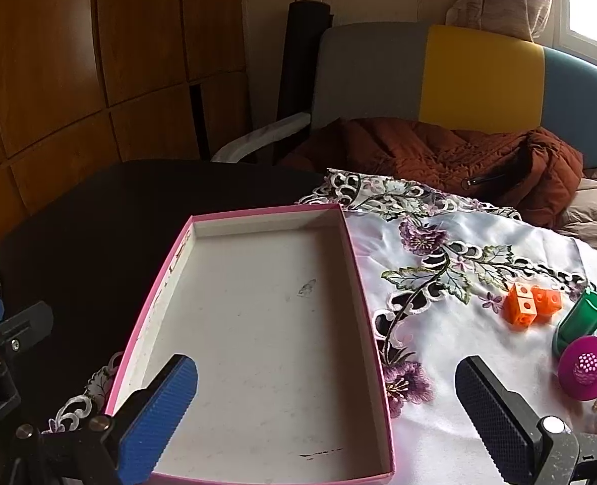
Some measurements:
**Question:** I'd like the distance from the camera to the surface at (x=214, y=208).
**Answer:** Approximately 45.7 cm.

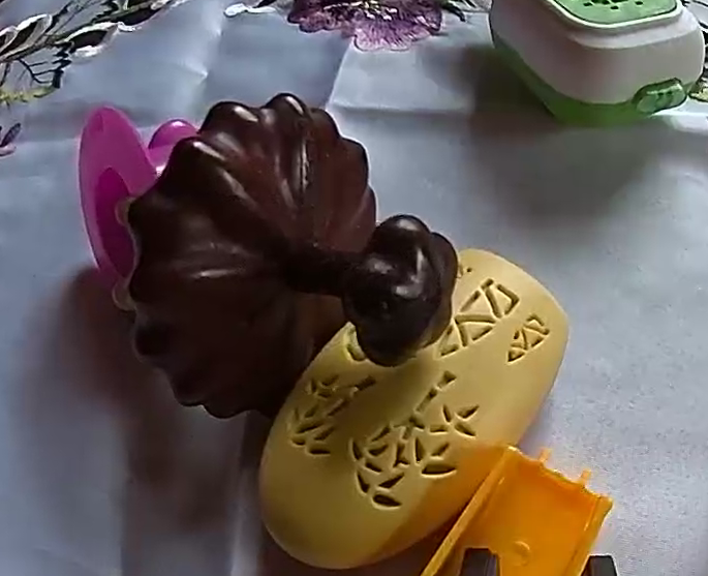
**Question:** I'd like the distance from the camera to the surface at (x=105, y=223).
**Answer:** Approximately 13.9 cm.

